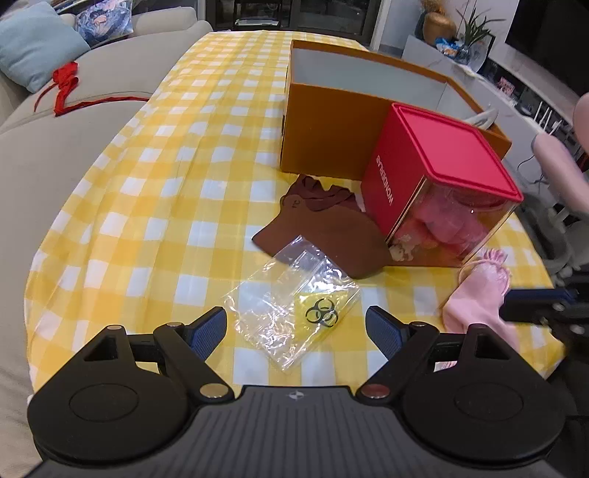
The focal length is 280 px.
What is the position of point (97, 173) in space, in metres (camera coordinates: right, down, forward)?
(-0.270, -0.098, 0.293)

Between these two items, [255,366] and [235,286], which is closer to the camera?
[255,366]

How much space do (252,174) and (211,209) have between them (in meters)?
0.069

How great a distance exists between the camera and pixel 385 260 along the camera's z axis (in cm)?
24.3

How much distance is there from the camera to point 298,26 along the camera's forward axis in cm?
205.2

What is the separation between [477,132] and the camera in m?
0.236

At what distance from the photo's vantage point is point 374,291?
9.52 inches

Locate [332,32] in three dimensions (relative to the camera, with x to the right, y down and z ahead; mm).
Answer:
(368, -2133, 2119)

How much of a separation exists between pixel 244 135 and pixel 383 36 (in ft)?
9.054

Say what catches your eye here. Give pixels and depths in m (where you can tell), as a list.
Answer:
- open orange box (350, 110): 0.243 m
- red-lidded clear box (441, 176)
- pink cloth (482, 298): 0.224 m
- pink chair (563, 165)
- beige sofa (55, 154)
- clear plastic bag (294, 305)

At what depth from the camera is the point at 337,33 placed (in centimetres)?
212.8

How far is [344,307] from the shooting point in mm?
227

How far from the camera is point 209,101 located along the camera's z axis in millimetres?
405

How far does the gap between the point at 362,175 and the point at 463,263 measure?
6.19 inches

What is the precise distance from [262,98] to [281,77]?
118 mm

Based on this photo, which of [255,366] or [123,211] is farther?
[123,211]

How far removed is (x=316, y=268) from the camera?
24.4 centimetres

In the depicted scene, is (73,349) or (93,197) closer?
(73,349)
